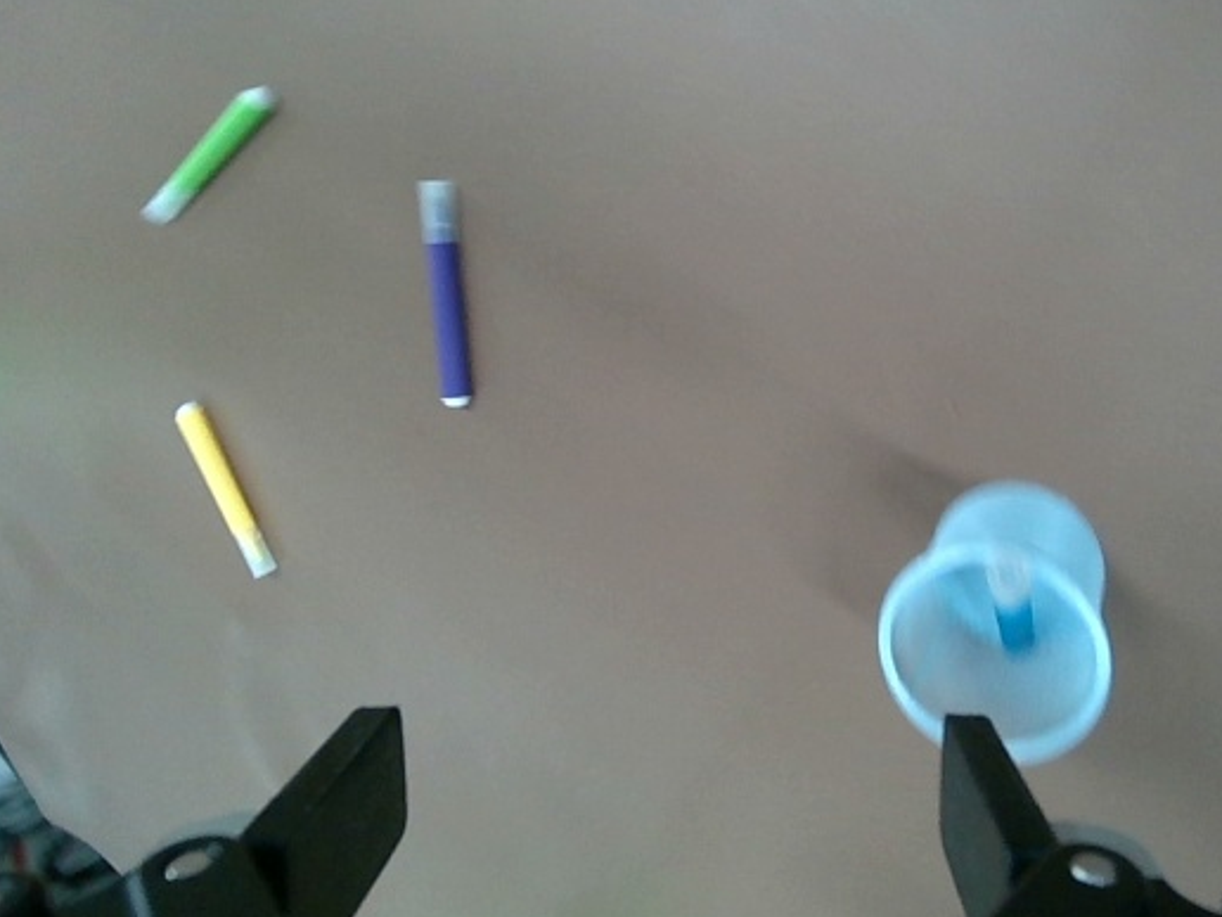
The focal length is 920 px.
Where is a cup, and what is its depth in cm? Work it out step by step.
Pixel: (1045, 709)
Endpoints: (879, 623), (1104, 623)
Size in pixels = 1104 − 879 = 225 px
True size ≈ 8.6 cm
Depth = focal length × true size ÷ size in pixels = 920 × 8.6 ÷ 225 = 35.2 cm
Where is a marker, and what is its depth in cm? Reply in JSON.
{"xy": [1012, 612], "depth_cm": 43.9}
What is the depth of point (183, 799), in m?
0.755
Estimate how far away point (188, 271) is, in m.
0.628
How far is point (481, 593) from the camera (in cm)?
58.2
